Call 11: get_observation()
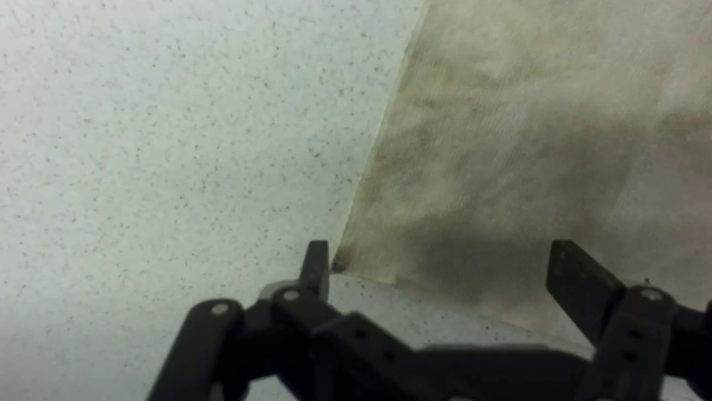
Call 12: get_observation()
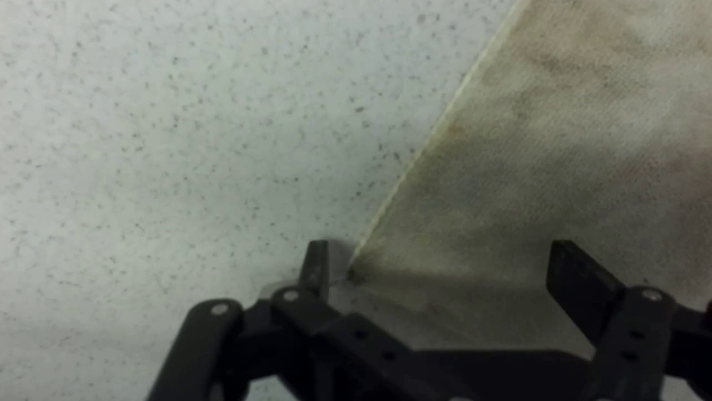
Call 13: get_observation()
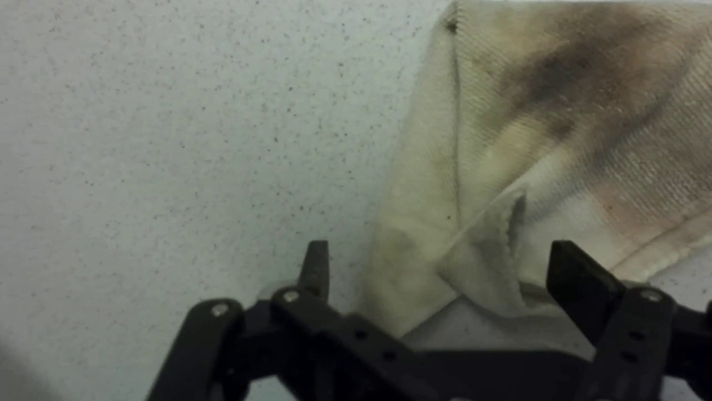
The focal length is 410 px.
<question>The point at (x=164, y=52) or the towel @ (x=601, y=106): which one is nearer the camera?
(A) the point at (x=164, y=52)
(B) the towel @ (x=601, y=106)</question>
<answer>B</answer>
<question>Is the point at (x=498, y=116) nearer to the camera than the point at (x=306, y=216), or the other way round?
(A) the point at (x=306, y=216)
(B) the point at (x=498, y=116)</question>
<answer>B</answer>
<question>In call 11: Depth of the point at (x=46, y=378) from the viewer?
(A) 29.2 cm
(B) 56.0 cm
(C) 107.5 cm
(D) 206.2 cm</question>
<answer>A</answer>
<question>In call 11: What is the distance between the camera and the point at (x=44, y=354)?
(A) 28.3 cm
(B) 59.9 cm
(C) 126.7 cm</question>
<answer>A</answer>
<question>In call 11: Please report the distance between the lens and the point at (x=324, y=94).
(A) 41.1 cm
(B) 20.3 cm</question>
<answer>B</answer>
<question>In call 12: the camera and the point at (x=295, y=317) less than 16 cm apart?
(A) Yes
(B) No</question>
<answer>A</answer>
